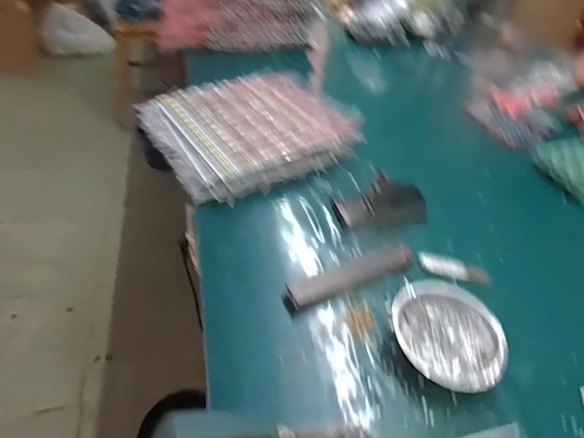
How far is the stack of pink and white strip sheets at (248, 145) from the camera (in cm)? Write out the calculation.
Edge pixels: (178, 180), (359, 113)
Physical size ≈ 37.8 cm
Apparent size = √((359 - 178)² + (180 - 113)²) = 193 px
Focal length ≈ 390 px
Depth = focal length × physical size / apparent size = 390 × 37.8 / 193 = 76.4 cm
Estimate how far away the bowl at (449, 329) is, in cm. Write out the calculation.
Edge pixels: (395, 335), (505, 335)
Physical size ≈ 13.4 cm
Apparent size = 505 - 395 = 110 px
Depth = focal length × physical size / apparent size = 390 × 13.4 / 110 = 47.5 cm
